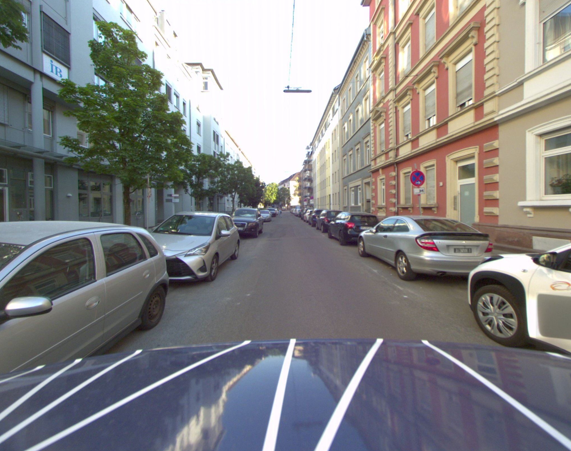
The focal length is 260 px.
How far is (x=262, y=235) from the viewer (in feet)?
56.1

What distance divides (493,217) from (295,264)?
21.5ft

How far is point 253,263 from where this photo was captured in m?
8.19

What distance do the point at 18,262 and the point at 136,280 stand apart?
3.86ft

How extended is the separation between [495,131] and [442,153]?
2768 mm

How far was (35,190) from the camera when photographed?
981cm

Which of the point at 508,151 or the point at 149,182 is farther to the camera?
the point at 149,182

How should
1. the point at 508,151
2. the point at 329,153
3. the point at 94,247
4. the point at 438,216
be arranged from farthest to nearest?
the point at 329,153, the point at 438,216, the point at 508,151, the point at 94,247

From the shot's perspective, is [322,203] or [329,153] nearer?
[329,153]

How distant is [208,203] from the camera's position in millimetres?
33341

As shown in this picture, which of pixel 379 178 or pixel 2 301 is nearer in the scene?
pixel 2 301

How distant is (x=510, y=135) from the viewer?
7318 mm

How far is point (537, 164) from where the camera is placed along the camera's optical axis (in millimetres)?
6624

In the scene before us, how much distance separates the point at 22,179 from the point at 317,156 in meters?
44.2

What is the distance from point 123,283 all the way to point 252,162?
75.7 meters

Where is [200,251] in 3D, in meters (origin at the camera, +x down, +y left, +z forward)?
(0.53, 1.74, 5.42)

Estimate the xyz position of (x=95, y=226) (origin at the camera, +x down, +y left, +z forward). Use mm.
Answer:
(22, 10003, 13943)

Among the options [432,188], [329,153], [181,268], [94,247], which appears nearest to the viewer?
[94,247]

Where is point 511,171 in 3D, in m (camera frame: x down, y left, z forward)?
(-1.62, -6.78, 7.37)

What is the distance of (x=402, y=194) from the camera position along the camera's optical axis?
1455 centimetres

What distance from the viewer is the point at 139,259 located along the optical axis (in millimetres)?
3340

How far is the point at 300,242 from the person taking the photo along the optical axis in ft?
40.7

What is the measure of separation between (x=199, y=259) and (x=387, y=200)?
45.2 feet
